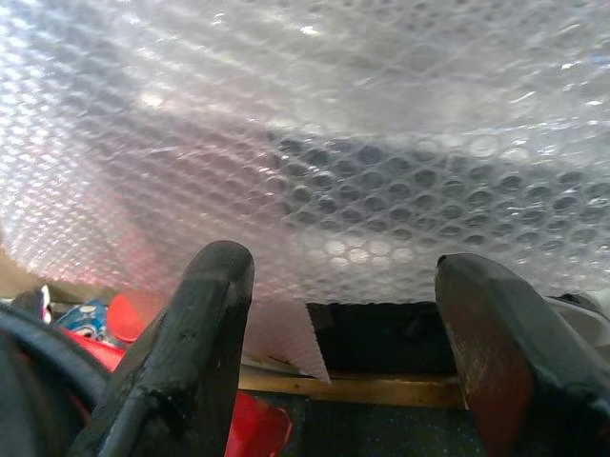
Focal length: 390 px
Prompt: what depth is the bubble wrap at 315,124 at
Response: 0.116 m

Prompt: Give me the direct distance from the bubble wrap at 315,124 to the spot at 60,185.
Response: 0.137 m

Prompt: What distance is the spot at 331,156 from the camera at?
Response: 0.123 m

